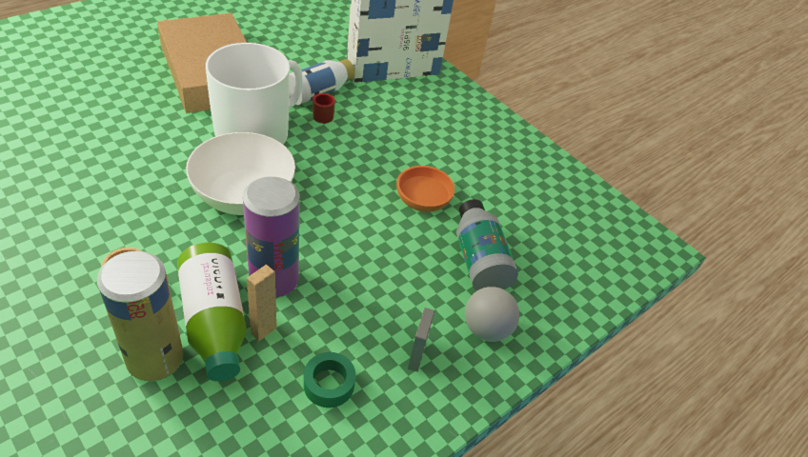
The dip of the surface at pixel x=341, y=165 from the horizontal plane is 0 deg.
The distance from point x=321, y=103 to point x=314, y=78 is 3 cm.
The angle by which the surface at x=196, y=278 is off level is 23 deg.
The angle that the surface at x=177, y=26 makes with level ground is 0 deg.
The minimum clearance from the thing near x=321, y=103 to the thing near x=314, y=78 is 1 cm.
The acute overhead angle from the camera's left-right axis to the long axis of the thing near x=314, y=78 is 41 deg.
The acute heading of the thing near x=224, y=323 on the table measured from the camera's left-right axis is 72 deg.
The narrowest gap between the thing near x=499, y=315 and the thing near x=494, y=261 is 2 cm.
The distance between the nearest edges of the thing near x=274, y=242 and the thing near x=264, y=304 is 3 cm.
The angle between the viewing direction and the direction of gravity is 43 deg.
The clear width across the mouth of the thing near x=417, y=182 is 7 cm.
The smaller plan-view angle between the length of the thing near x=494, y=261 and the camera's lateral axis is 80 deg.
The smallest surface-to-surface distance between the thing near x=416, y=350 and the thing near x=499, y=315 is 4 cm.
